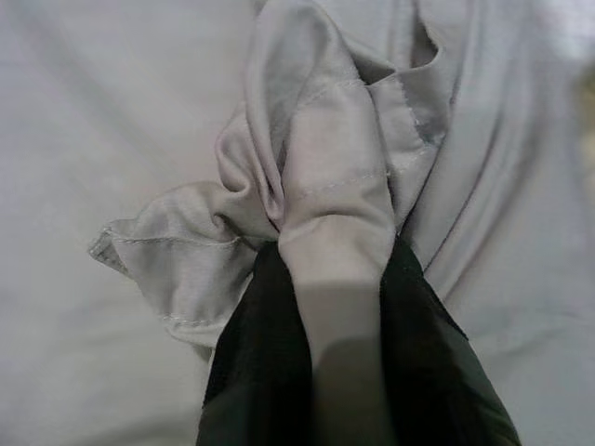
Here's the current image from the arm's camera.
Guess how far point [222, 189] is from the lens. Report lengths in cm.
9.1
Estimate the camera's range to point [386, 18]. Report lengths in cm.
10.2
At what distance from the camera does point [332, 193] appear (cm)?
7.5
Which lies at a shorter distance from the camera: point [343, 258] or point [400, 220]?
point [343, 258]
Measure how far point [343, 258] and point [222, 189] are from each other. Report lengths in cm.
3.9
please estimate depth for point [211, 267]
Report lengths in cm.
8.8
